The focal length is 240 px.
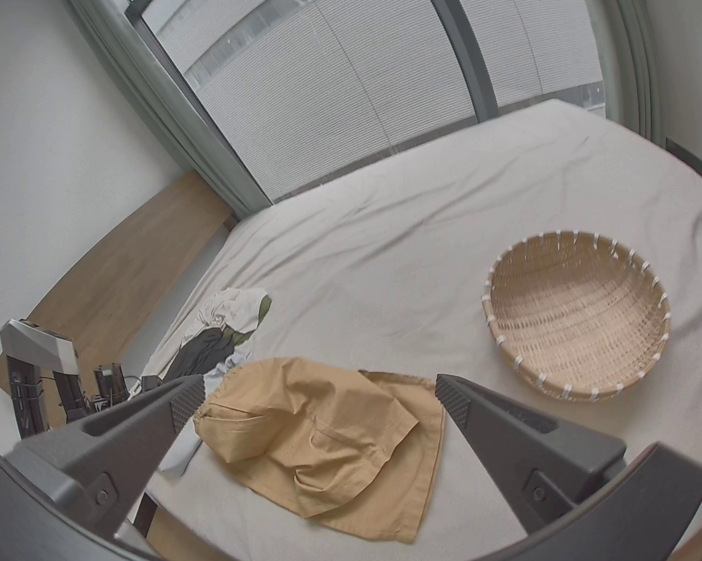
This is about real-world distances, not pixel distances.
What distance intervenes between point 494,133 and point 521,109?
1.011 ft

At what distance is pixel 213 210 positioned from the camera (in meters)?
1.33

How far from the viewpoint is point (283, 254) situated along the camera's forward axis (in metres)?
0.88

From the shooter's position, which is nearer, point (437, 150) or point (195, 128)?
point (437, 150)

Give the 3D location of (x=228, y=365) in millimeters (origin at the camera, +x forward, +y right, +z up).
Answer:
(564, -307, -224)

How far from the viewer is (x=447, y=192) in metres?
0.69

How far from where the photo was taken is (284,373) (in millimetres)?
440

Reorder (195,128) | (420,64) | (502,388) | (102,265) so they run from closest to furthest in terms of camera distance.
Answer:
(502,388) → (102,265) → (420,64) → (195,128)

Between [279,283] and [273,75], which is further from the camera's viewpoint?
[273,75]

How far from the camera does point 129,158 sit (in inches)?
35.33

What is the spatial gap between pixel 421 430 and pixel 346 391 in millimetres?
123

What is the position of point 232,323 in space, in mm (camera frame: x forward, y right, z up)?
(681, -354, -136)

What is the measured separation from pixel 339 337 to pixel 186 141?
1.41 m

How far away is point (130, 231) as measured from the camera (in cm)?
84.7

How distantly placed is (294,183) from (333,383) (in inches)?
51.78

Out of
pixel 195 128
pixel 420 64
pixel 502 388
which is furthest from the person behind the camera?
pixel 195 128

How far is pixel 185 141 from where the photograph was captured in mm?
1070

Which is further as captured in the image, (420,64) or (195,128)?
(195,128)

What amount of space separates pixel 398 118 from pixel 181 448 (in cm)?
153.9

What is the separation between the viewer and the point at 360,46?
0.86 metres

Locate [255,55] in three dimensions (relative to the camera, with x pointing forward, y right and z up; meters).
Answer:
(0.881, -0.459, 1.157)

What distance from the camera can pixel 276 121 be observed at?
3.752ft

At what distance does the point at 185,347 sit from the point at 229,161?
3.575 feet
